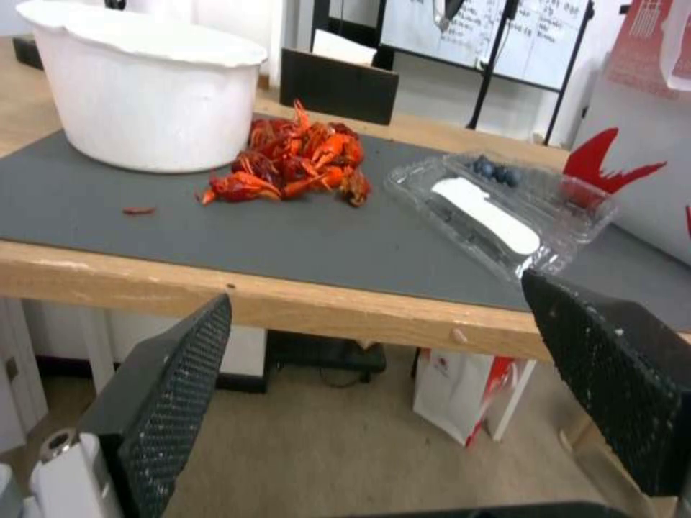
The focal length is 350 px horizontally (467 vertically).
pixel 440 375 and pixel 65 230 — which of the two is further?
pixel 440 375

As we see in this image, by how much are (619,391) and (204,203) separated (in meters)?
0.306

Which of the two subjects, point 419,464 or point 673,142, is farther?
point 419,464

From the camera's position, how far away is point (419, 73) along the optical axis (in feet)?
8.970

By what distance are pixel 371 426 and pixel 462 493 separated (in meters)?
0.312

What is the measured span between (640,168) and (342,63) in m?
0.484

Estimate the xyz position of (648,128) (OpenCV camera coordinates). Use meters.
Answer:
(0.400, -0.134, 0.447)

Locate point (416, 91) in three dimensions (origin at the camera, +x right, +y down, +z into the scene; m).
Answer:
(0.591, -1.047, 2.795)

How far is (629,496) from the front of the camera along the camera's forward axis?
3.797 ft

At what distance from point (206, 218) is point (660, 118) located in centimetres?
54.8

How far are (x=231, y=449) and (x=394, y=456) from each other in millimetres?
494

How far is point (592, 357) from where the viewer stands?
0.086 m

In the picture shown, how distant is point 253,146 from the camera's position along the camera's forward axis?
15.49 inches

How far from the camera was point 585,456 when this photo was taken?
1237mm

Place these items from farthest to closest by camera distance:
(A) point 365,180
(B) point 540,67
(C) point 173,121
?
(B) point 540,67
(A) point 365,180
(C) point 173,121

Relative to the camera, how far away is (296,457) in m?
1.030

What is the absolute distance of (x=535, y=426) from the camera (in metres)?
1.294

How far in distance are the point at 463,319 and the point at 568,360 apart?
0.560 feet

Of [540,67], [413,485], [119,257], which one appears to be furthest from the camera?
[540,67]

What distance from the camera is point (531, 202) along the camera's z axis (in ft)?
1.455

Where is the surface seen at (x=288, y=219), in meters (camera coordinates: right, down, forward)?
(-0.051, -0.031, 0.323)

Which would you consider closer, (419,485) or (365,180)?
(365,180)

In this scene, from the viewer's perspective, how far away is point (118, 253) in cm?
23.9
